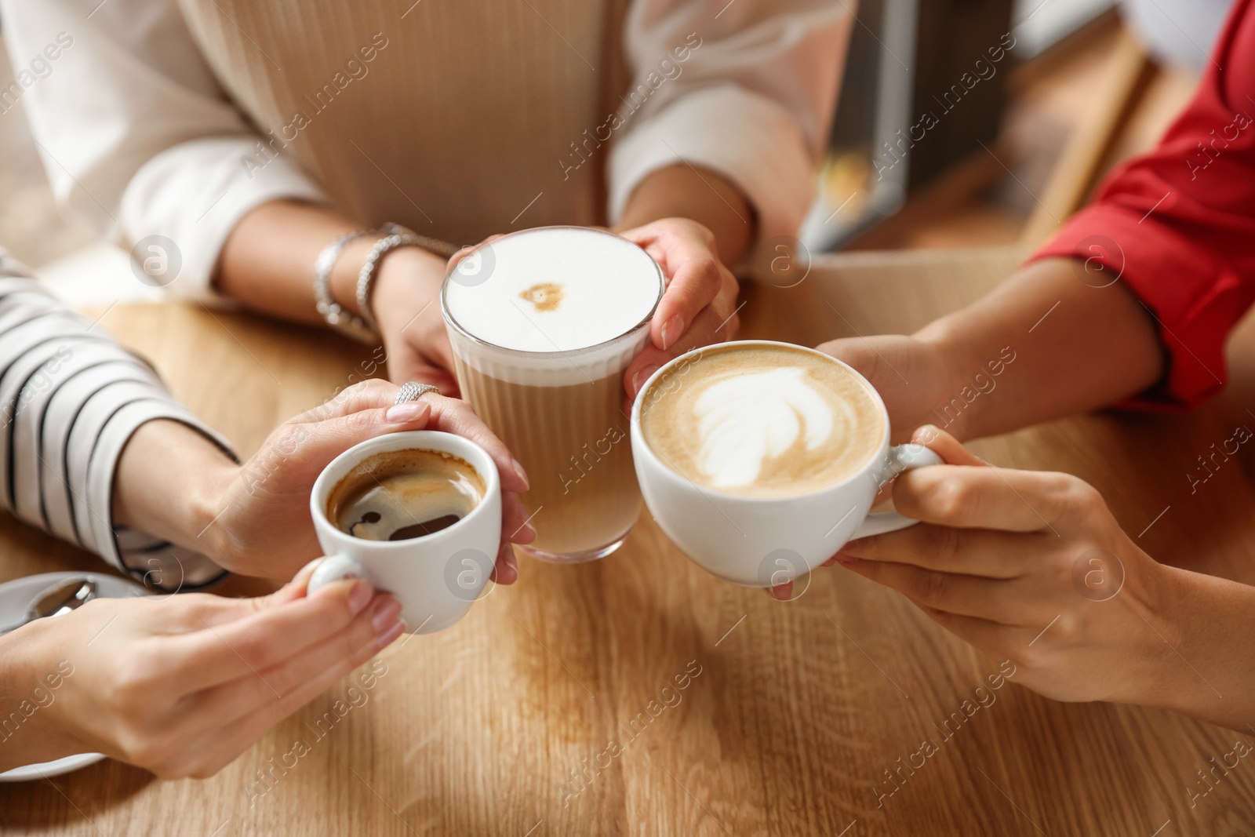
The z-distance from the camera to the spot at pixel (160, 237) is 66.8 cm.
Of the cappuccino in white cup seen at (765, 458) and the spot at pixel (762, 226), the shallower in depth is the cappuccino in white cup seen at (765, 458).
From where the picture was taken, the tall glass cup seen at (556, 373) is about 45.1 cm away.
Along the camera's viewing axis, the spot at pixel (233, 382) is 62.4 cm out.
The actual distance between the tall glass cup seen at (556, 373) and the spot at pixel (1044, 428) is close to 27.9 cm.
